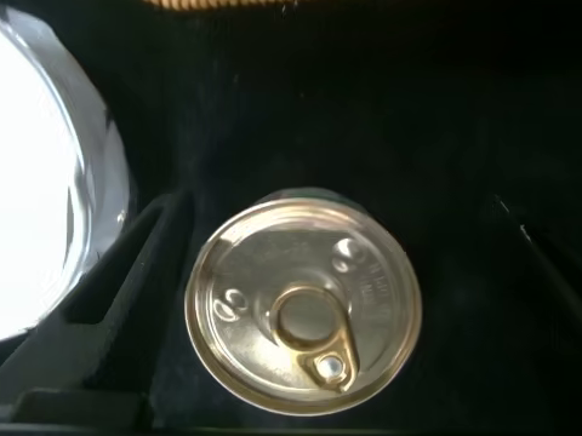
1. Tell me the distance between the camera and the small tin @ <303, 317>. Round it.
11 cm
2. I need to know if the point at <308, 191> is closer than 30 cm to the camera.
yes
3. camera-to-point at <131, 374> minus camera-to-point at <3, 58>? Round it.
-2 cm
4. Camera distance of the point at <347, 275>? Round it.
11 cm
